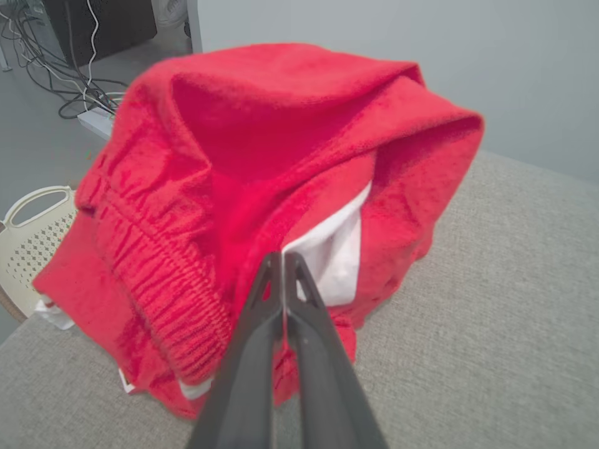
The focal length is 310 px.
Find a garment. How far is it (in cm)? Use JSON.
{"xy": [289, 148], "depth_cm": 12.0}
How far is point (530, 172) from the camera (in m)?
0.289
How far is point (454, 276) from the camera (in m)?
0.187
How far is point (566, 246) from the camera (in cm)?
21.1
